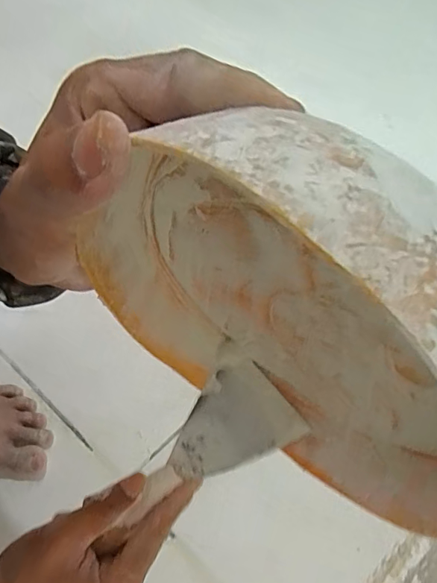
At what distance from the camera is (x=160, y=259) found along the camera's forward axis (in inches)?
10.02

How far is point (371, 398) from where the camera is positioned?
0.222 m

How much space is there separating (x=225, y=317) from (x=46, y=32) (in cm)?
88.8

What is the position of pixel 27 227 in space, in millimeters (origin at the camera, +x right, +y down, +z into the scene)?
(-68, -19, 161)

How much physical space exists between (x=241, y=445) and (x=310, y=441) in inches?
1.72

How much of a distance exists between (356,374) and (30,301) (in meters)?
0.185

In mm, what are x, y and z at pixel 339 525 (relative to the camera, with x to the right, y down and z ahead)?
(138, 271, 471)

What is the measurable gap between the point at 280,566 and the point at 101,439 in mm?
250

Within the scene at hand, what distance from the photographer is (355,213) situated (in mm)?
109

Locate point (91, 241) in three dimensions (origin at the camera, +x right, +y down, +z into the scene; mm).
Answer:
(-55, -18, 195)

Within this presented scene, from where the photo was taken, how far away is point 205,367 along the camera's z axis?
0.948 ft

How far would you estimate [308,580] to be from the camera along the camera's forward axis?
1.430ft

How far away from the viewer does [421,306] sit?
10.4 cm

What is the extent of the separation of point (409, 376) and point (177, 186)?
0.125 m

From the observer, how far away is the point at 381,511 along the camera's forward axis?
210 millimetres

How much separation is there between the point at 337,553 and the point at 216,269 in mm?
400

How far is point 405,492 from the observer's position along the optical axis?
0.678 feet

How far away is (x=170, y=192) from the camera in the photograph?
8.14 inches
